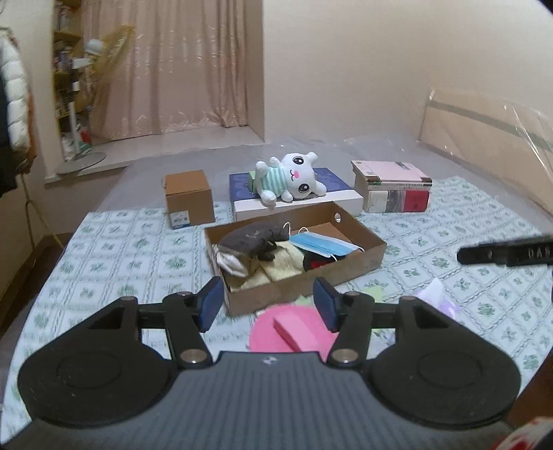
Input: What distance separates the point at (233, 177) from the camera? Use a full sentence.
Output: From where the picture was taken, the point at (233, 177) is about 84 cm away.
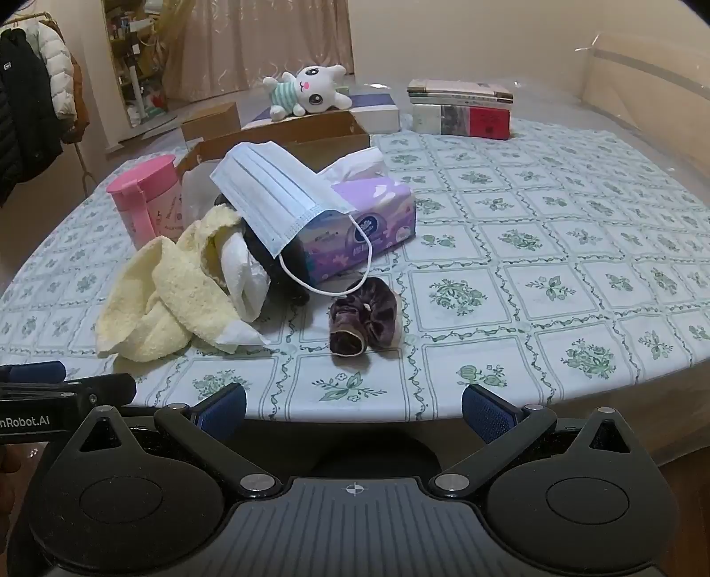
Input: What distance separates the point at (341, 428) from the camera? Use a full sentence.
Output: From where the picture was taken, the point at (341, 428) is about 22 cm away.
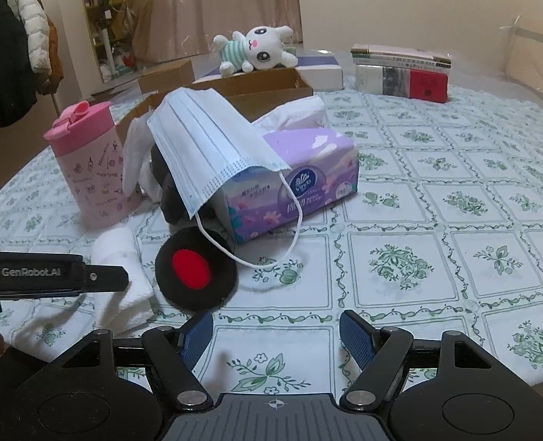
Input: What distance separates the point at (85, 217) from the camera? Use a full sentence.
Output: From where the picture was taken, the point at (85, 217) is about 31 cm away.
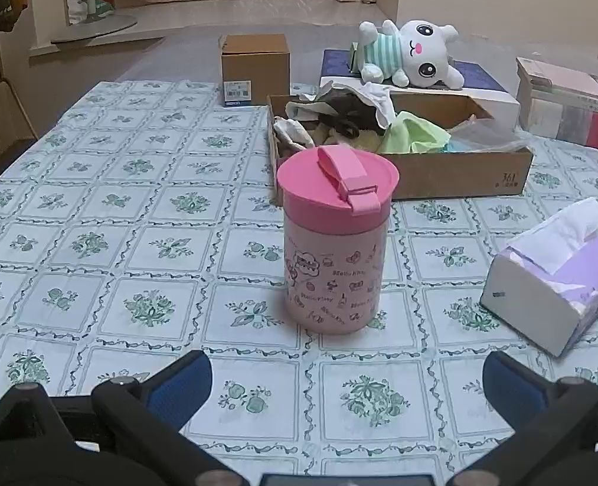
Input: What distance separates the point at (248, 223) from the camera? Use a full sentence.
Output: From where the picture was taken, the point at (248, 223) is about 49 cm away.
